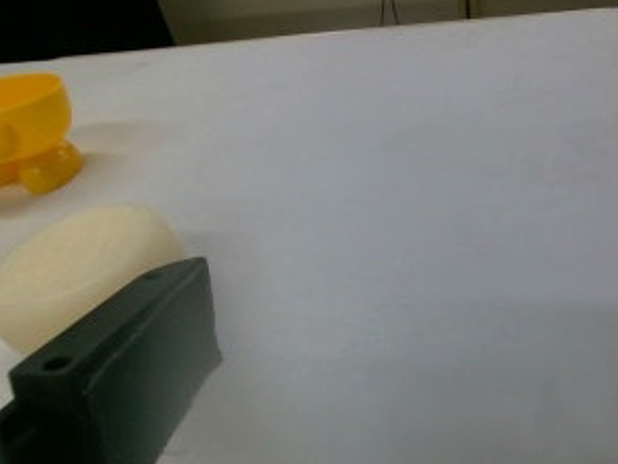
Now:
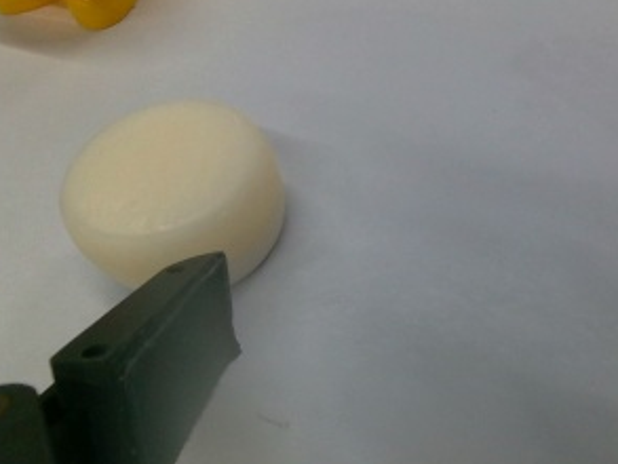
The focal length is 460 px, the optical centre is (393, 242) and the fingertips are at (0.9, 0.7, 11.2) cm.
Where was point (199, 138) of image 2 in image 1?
[106, 225]
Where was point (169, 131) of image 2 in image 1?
[82, 226]
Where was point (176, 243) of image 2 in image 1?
[79, 301]
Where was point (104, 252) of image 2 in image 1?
[14, 323]
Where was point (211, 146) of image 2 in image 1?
[116, 228]
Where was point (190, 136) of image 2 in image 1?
[99, 225]
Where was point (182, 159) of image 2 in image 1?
[90, 241]
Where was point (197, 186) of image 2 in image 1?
[100, 255]
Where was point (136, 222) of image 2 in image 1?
[43, 291]
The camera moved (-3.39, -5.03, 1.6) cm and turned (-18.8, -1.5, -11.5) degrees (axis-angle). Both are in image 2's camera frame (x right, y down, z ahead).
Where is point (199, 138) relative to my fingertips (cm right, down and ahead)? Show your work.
In image 1: (106, 225)
Lens distortion: small
Corrected for the turn = (106, 225) rotated by (18.8, 1.5, 11.5) degrees = (123, 6)
Disparity in y = 6 - 138 = -132 px
Pixels from centre = 6 - 242 = -236 px
Depth = (focal length * move down - pixels from centre * move ahead) / disparity = (460 * (-5.03) - (-236) * 1.6) / (-132) = (-2313.8 - (-377.6)) / (-132) = -1936.2 / (-132) = 14.7 cm
Right of the camera = (x - centre x) * depth / focal length = (199 - 393) * 14.7 / 460 = -6.2 cm
Down from the camera = (y - centre y) * depth / focal length = (138 - 242) * 14.7 / 460 = -3.3 cm
Offset = (right, down, depth) - fingertips = (-6.2, -3.3, 14.7) - (0.9, 0.7, 11.2) = (-7.1, -4.0, 3.5) cm
If I closed now, would that point be between the fingertips? no
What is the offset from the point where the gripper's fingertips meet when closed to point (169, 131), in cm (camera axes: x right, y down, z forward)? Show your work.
In image 1: (82, 226)
Lens distortion: small
Corrected for the turn = (82, 226) rotated by (18.8, 1.5, 11.5) degrees = (98, 2)
Disparity in y = 2 - 131 = -129 px
Pixels from centre = 2 - 242 = -240 px
Depth = (focal length * move down - pixels from centre * move ahead) / disparity = (460 * (-5.03) - (-240) * 1.6) / (-129) = (-2313.8 - (-384)) / (-129) = -1929.8 / (-129) = 15.0 cm
Right of the camera = (x - centre x) * depth / focal length = (169 - 393) * 15.0 / 460 = -7.3 cm
Down from the camera = (y - centre y) * depth / focal length = (131 - 242) * 15.0 / 460 = -3.6 cm
Offset = (right, down, depth) - fingertips = (-7.3, -3.6, 15.0) - (0.9, 0.7, 11.2) = (-8.2, -4.3, 3.8) cm
If I closed now, would that point be between the fingertips? no
